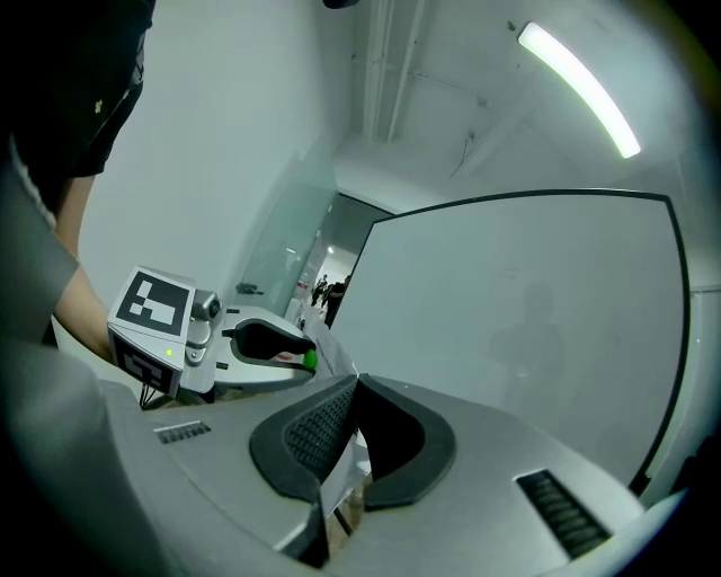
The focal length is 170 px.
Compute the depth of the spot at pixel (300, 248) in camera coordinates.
163.6 cm
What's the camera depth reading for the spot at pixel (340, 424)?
8.2 cm
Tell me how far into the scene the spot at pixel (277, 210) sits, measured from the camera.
108.2 cm
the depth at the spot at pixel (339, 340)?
79.6 cm
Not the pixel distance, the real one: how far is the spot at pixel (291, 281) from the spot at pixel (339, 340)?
114.9 cm
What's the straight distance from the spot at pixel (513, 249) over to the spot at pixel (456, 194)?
220.6 cm
